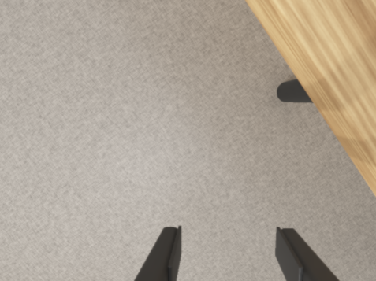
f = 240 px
the point at (166, 146) depth estimate:
108 cm.
nearer item, the point at (174, 62) vs the point at (299, 69):
The point at (299, 69).
the point at (153, 128) range from camera:
107 cm.
